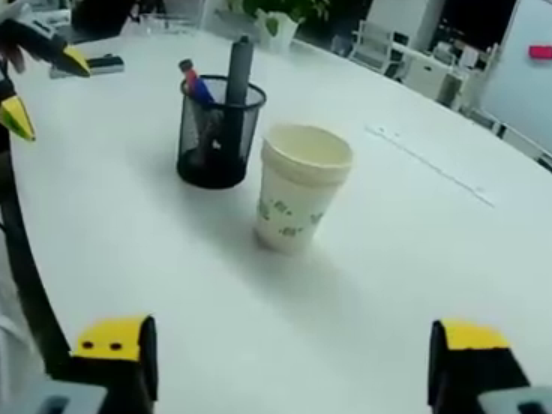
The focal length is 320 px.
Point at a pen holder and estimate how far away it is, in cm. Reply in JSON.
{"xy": [216, 132], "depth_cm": 29.5}
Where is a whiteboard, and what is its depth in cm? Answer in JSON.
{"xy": [549, 96], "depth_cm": 92.9}
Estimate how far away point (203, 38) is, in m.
1.007
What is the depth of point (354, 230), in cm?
33.4
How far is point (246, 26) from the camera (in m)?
1.118
